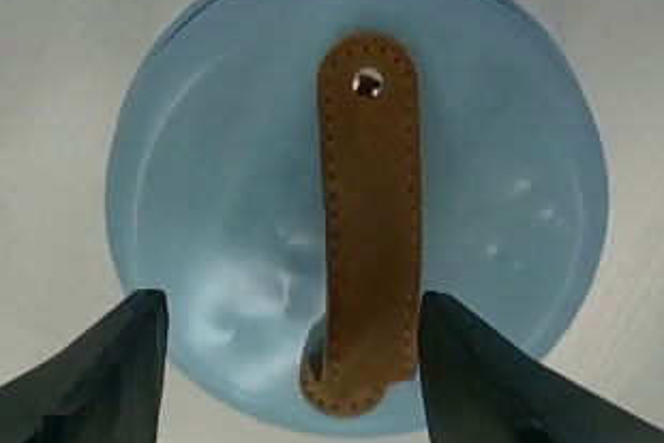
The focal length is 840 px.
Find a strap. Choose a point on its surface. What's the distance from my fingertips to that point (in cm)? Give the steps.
Where the fingertips would meet: pixel (289, 311), depth ~ 14.9 cm
Strap: pixel (369, 193), depth ~ 15.2 cm
Forward = object depth - fingertip depth = 15.2 - 14.9 = 0.3 cm
Right of the fingertips ~ 1.4 cm
Down from the fingertips ~ -2.1 cm
Distance = sqrt(forward**2 + right**2 + down**2) = sqrt(0.3**2 + 1.4**2 + (-2.1)**2) = 2.5 cm
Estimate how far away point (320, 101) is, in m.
0.151
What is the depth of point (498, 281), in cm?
16.7
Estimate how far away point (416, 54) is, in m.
0.154
